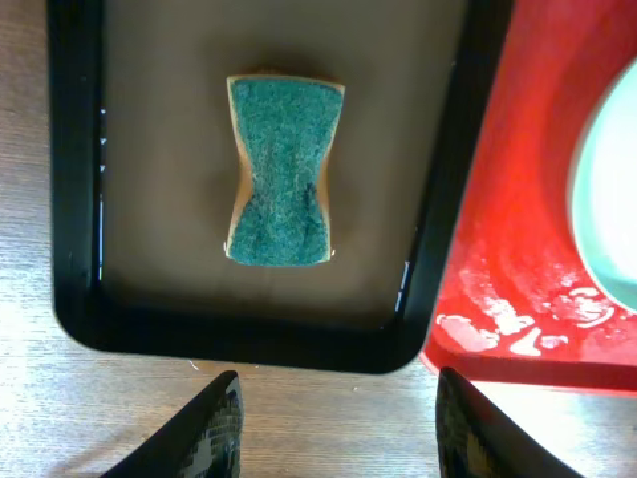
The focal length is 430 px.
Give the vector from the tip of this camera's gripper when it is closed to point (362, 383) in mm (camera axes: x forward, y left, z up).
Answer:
(187, -25, -61)

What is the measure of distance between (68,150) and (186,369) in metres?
0.146

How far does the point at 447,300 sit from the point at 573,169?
10.6cm

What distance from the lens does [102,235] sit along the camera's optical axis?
0.238m

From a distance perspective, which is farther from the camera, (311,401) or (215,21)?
(311,401)

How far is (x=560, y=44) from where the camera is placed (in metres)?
0.220

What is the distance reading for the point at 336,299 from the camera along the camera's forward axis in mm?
259

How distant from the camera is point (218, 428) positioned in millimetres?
78

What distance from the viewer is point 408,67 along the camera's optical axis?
22.0 centimetres

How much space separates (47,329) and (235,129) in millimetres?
167

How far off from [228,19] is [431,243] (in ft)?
0.500

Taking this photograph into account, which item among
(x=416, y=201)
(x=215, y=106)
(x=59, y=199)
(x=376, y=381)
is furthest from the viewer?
(x=376, y=381)

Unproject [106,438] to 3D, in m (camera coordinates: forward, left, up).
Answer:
(0.286, 0.137, -0.130)

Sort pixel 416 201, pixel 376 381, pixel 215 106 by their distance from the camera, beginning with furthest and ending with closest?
1. pixel 376 381
2. pixel 416 201
3. pixel 215 106

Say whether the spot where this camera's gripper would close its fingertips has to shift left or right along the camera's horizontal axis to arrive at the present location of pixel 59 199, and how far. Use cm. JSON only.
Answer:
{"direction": "left", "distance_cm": 11.9}

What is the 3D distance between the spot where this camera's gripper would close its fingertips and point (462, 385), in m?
0.028

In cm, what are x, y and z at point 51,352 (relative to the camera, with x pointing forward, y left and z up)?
(26.3, 15.9, -6.8)

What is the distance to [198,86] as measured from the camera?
0.218 metres

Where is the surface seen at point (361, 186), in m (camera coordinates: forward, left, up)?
(0.238, -0.024, 0.029)

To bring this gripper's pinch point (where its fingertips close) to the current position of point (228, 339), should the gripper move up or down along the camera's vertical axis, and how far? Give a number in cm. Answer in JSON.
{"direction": "down", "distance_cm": 2.3}

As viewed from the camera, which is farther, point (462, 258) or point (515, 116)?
point (462, 258)

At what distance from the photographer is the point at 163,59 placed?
0.699ft

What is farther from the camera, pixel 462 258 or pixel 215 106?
pixel 462 258

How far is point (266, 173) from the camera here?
0.683 ft

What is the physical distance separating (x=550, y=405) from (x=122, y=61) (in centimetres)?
34.3

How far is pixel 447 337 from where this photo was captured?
27.3 centimetres
